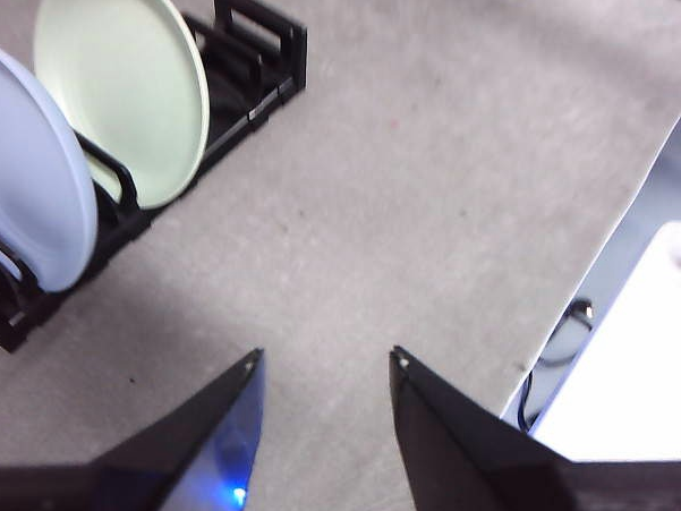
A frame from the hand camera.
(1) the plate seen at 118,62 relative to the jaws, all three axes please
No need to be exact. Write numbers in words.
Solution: Left: eighteen centimetres, up: eight centimetres, forward: thirty-seven centimetres.
